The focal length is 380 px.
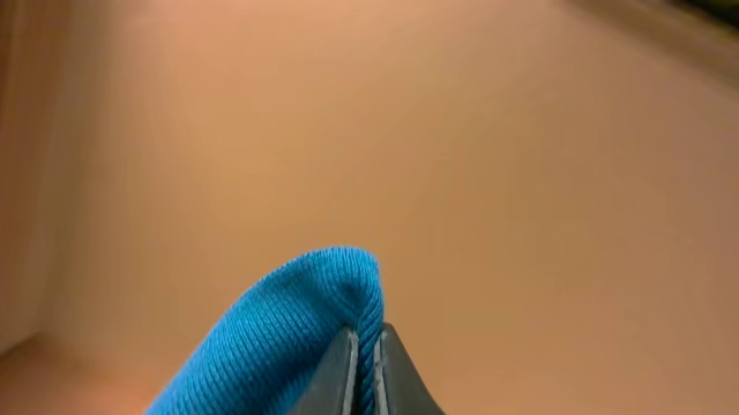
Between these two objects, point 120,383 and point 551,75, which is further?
point 120,383

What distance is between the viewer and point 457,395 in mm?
534

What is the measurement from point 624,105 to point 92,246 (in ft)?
2.342

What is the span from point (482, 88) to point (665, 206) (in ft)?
0.811

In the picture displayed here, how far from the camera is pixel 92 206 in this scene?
0.527 metres

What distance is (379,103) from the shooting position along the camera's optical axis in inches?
16.91

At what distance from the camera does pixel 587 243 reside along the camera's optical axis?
1.450 feet

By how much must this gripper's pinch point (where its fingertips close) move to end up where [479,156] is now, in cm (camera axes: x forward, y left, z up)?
(33.5, -12.6, 9.4)

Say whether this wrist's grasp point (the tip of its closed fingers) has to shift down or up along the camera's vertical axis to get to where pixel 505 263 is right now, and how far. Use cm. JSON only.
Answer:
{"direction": "down", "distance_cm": 3.5}

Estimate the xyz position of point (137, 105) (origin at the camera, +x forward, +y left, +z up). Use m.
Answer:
(0.474, 0.296, 0.132)

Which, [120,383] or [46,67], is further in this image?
[120,383]

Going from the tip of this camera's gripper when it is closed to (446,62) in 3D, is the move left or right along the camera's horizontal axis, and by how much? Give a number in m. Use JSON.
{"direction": "right", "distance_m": 0.083}

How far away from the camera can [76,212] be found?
0.534 m

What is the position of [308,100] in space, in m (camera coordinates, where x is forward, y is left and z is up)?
(0.441, 0.073, 0.127)

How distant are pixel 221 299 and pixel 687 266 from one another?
1.974 ft

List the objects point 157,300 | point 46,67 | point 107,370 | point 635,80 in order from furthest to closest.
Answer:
point 107,370 > point 157,300 > point 46,67 > point 635,80

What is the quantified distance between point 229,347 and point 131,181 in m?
0.512

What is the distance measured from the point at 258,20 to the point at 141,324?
48.1 cm

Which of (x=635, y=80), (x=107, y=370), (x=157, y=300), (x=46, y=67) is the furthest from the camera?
(x=107, y=370)

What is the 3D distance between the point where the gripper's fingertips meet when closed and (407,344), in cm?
45.5

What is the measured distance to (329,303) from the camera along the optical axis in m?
0.096

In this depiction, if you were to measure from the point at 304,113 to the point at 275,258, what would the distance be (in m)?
0.199

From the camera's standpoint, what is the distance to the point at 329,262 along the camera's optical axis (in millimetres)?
100

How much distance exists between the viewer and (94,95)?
47.8 centimetres

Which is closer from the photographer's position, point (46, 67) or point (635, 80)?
point (635, 80)

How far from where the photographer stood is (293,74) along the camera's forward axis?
1.426ft

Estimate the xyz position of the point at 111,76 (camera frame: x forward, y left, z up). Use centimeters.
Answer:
(46.7, 32.7, 16.6)
